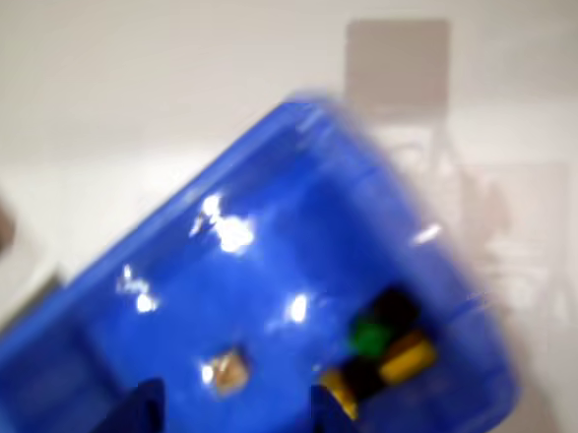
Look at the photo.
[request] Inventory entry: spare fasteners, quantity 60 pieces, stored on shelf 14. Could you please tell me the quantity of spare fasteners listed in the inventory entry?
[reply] The listed quantity is 60 pieces.
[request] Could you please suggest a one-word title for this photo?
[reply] Sorting
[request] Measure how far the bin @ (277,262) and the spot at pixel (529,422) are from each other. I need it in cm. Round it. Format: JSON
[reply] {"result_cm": 18}
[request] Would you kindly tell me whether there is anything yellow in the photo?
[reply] Yes, there is.
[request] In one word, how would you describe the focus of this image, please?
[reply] Blurry
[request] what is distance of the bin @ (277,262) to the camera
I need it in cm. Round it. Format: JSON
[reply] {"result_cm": 21}
